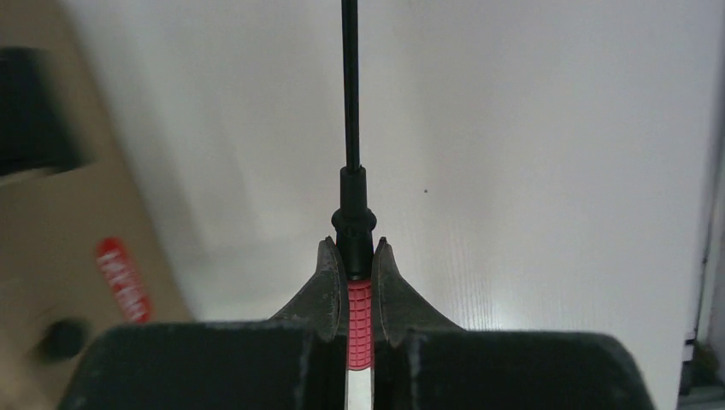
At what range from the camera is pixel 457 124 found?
287 millimetres

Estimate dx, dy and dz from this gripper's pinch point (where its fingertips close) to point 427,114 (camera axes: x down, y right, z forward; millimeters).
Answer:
(-87, 50, 136)

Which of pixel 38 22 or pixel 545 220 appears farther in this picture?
pixel 545 220

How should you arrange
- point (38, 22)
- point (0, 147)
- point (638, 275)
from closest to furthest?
point (0, 147)
point (38, 22)
point (638, 275)

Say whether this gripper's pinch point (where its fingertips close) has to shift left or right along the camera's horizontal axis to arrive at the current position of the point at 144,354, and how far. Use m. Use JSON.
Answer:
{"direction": "left", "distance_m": 0.018}

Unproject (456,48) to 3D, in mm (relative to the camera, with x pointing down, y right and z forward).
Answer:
(-114, 66, 266)

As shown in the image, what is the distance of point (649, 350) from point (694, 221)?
14.5cm

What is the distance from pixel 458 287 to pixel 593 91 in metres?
0.20

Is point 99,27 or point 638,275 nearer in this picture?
point 99,27

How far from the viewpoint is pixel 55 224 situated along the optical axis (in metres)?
0.22

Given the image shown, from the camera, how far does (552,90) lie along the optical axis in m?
0.27

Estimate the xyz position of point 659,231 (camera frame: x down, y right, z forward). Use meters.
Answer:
(0.023, 0.256, 0.317)

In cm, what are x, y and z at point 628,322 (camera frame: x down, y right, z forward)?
(11.5, 25.7, 35.6)

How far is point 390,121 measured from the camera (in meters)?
0.29

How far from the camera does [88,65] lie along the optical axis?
277 mm

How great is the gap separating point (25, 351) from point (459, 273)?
302 millimetres

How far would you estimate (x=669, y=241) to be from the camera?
0.32m

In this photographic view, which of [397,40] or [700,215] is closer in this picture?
[397,40]

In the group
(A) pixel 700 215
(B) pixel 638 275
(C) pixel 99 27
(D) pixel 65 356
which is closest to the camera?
(D) pixel 65 356

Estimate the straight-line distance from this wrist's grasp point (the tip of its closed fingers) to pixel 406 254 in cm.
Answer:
19.2

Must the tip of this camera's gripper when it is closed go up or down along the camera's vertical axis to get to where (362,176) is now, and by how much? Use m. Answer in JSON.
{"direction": "up", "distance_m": 0.027}

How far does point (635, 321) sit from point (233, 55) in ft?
1.43

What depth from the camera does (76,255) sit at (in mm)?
233

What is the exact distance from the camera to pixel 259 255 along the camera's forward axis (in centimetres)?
34.3

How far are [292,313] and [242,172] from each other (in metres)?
0.26

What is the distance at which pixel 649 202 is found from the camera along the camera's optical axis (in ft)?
1.00

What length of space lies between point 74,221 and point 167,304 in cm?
12.1
